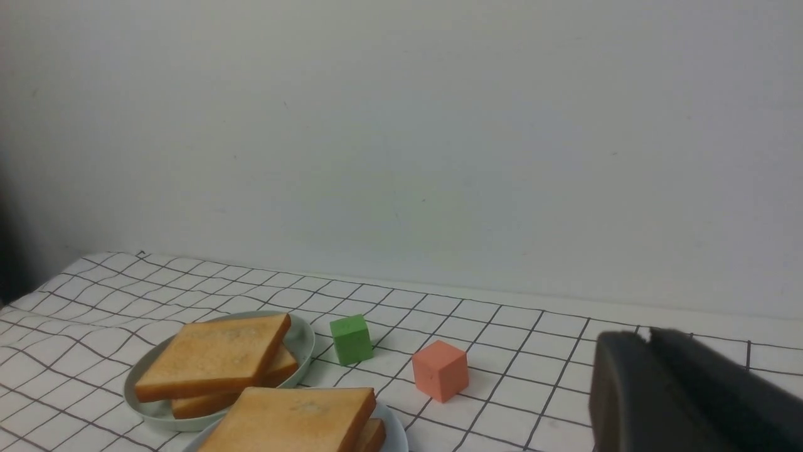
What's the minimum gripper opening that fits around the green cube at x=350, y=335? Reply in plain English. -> It's about 3.6 cm across.
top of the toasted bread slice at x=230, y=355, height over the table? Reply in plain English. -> Its top is 4.0 cm up.
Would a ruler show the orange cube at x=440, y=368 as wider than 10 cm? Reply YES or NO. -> NO.
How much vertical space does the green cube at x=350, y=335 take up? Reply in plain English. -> I'd say 3.6 cm.
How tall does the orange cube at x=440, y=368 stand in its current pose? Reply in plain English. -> It stands 3.5 cm high.
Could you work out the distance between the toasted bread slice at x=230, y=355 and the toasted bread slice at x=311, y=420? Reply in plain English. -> My estimate is 15.3 cm.
